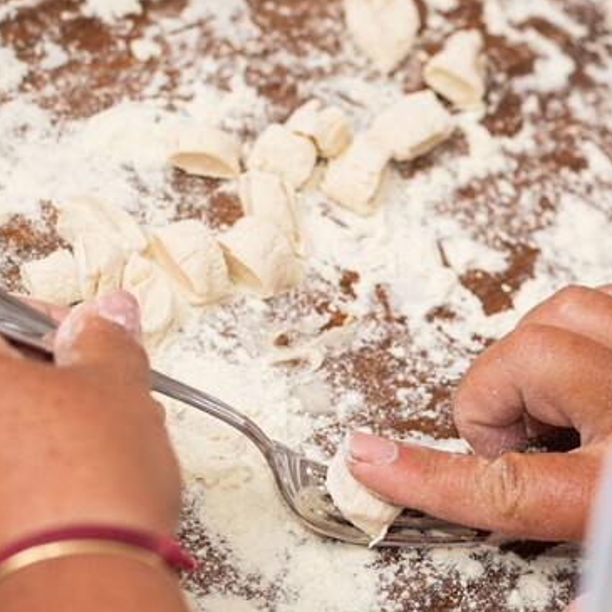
How far is the pasta dough piece at (359, 500) from me, looking through this camera? Use m. Leave out the unit.

0.486

How far is the point at (468, 79) from me, looking through this camera? Use m. Leave out the unit.

0.605

How far is the bracelet at (39, 555) from me, looking through this camera? Use m. Leave out the unit.

0.370

How far is the gold bangle bracelet at (15, 565) from me, looking through this camera? Use m. Leave out the unit.

0.370

How far is the point at (134, 555) from me, looking through this camera? Use m. Leave out the unit.

0.378

How far is the point at (584, 247) from me, looking through this camera? Use m. Leave out the unit.

0.593

Checking: how far is the point at (4, 225) from my camera right now? Use m. Leave out the unit.

0.533

